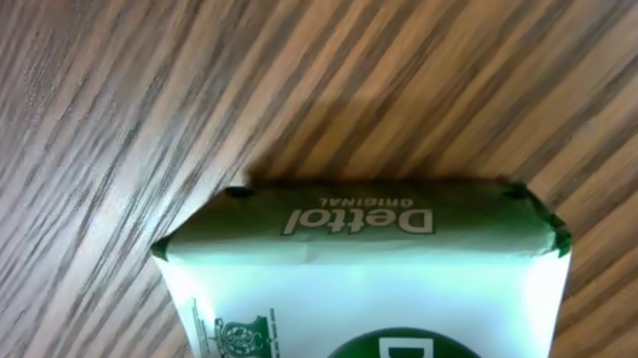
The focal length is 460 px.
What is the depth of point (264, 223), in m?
0.07
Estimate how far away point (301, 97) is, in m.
0.08
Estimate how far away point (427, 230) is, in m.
0.06
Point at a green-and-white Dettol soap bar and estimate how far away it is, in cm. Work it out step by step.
Position in the image: (366, 294)
Edge pixels: (180, 317), (554, 317)
Size in the image = 554 − 180 = 374 px
True size ≈ 5.1 cm
Distance = focal length × true size / size in the image = 460 × 5.1 / 374 = 6.3 cm
